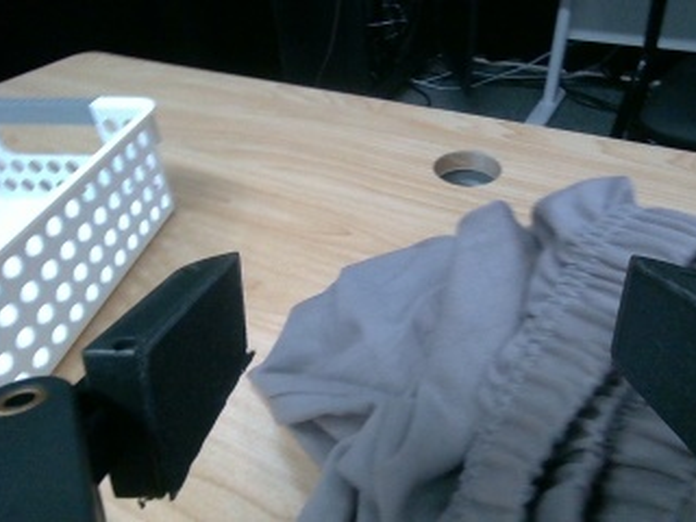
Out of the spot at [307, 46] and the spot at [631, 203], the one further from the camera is the spot at [307, 46].
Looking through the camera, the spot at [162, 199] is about 0.322 m away.
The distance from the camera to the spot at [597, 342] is 0.105 m.
